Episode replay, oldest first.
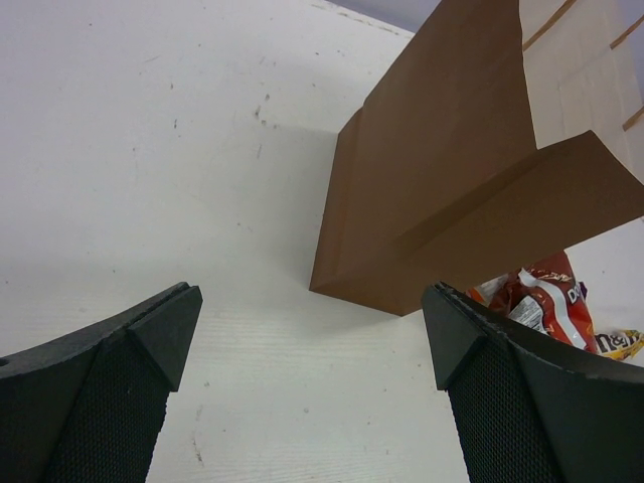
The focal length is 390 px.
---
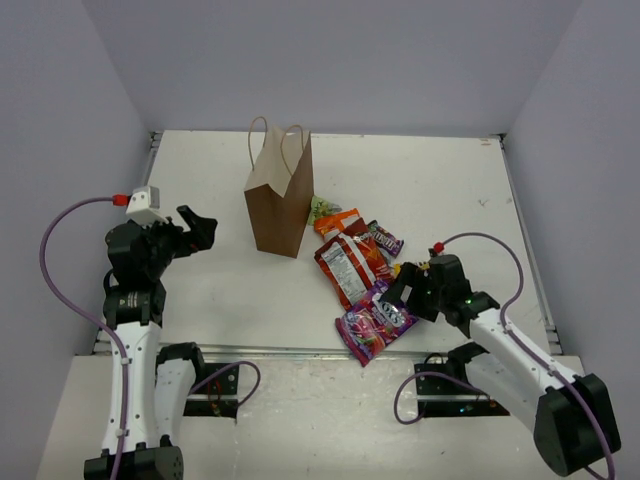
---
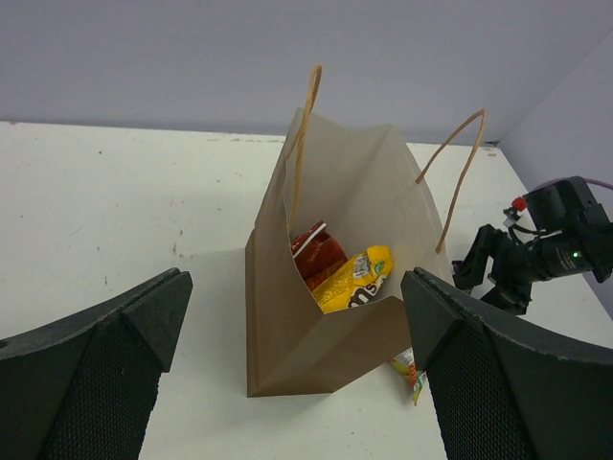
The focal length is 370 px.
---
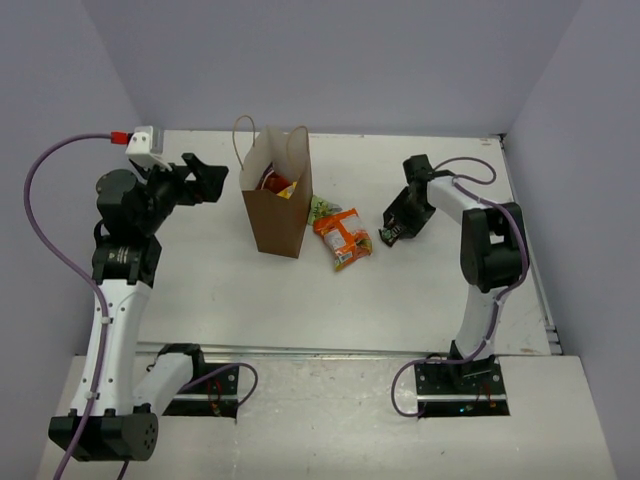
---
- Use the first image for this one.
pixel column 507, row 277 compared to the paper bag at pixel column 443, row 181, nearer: The paper bag at pixel column 443, row 181.
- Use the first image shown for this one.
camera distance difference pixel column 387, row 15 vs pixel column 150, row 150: 23 cm.
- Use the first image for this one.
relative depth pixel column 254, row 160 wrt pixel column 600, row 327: -12 cm.
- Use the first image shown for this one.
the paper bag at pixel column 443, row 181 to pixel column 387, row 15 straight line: 50 cm.
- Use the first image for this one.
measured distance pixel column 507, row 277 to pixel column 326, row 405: 24 cm.
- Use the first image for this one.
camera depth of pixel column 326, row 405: 37 cm.
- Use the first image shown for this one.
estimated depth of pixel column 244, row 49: 48 cm.
